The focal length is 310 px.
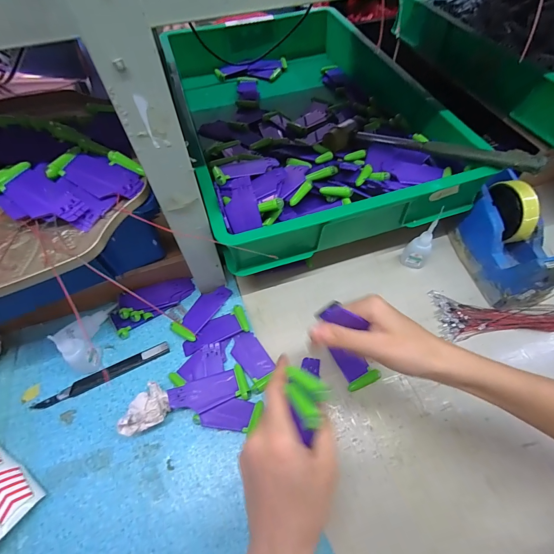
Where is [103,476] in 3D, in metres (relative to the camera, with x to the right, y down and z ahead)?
(-0.189, 0.216, 0.340)

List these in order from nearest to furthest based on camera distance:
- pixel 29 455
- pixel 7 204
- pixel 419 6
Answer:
pixel 7 204, pixel 29 455, pixel 419 6

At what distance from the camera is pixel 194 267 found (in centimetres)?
39.7

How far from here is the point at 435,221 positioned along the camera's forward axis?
15.77 inches

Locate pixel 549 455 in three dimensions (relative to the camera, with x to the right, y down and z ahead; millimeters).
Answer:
(291, 191, 335)

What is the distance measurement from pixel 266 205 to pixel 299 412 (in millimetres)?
225

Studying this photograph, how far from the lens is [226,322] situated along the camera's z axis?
42.4 cm

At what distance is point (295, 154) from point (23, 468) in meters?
0.50

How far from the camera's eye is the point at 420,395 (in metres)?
0.38

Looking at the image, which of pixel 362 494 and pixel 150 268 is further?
pixel 150 268

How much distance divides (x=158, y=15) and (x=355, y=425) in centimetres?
41.8

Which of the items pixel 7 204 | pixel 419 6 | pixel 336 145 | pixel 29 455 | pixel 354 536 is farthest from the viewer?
pixel 419 6

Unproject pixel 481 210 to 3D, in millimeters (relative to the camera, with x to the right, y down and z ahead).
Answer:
(279, -91, 421)

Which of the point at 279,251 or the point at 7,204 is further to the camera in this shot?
the point at 279,251

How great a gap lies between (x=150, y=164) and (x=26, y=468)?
1.154 feet

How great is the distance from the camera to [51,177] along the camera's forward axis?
0.30m

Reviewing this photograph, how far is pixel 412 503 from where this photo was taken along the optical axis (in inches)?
12.74

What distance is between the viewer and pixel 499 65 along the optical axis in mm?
476

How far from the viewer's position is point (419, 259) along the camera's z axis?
17.60 inches

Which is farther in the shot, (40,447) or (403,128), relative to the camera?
(403,128)

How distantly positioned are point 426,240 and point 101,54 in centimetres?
40.2

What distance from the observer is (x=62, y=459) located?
13.66 inches
